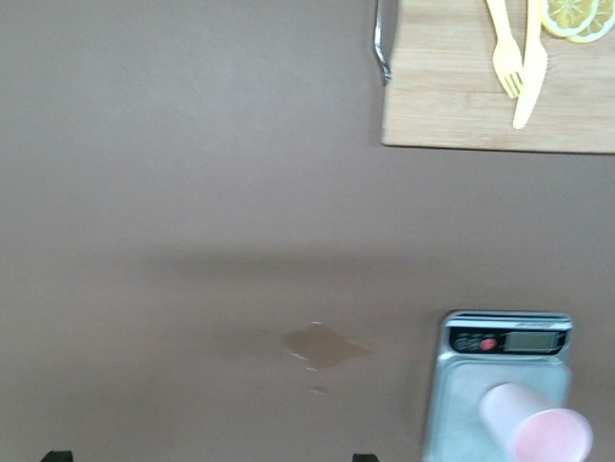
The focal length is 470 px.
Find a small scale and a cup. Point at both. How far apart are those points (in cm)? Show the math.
Small scale: at (487, 348), depth ≈ 53.6 cm
Cup: at (545, 438), depth ≈ 44.5 cm
Gap across the image ≈ 7.4 cm
Depth gap = 53.6 − 44.5 = 9.1 cm
Total distance = √(gap across the image² + depth gap²) = √(7.4² + 9.1²) = 11.7 cm
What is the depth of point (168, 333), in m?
0.552
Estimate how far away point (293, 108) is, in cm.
49.1
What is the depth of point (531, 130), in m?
0.486
